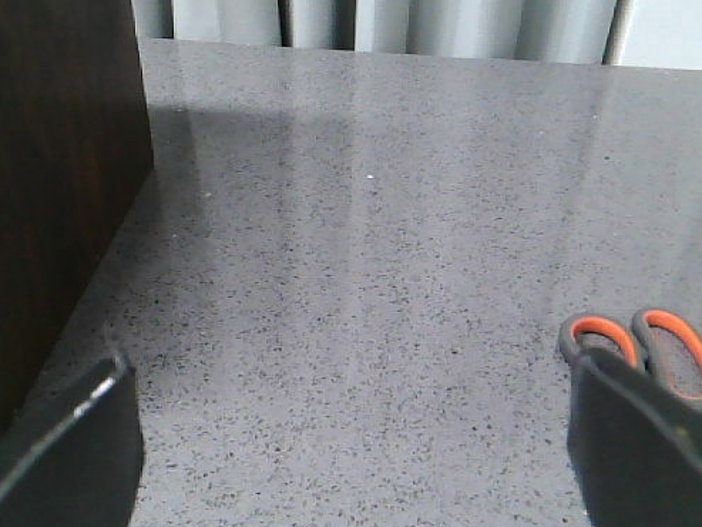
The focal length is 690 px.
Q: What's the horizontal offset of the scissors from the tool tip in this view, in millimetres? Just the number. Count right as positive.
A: +151
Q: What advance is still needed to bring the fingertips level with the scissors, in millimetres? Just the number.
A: 222
